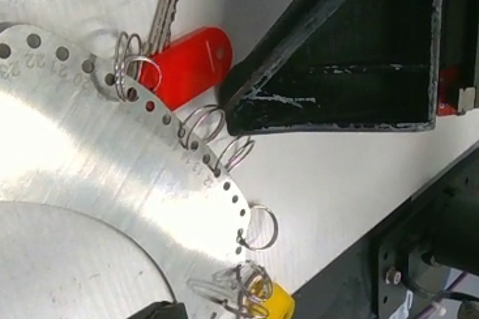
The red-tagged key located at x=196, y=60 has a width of 2.3cm.
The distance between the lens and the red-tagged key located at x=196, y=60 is 22.4cm.
